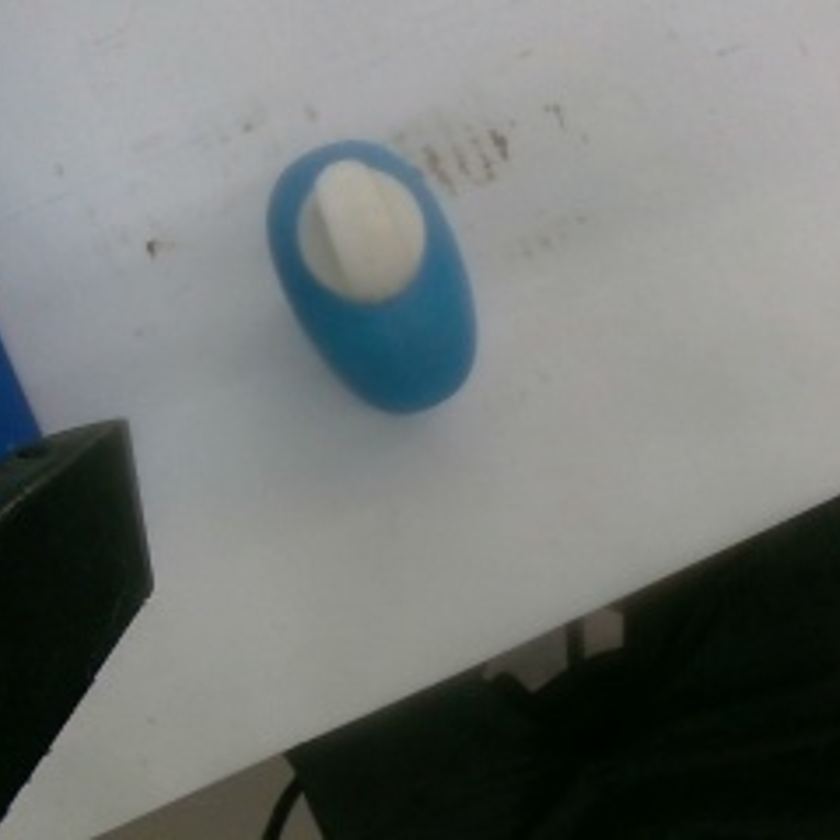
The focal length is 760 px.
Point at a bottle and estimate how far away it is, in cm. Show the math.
Location: (383, 292)
Edges: (300, 314), (453, 237)
Span in pixels = sqrt((453 - 300)^2 + (314 - 237)^2) = 171 px
Physical span: about 4.8 cm
Distance from the camera = focal length * physical span / span in pixels = 760 * 4.8 / 171 = 21.3 cm
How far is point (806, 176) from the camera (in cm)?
39.4
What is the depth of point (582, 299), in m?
0.387
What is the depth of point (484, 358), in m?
0.385
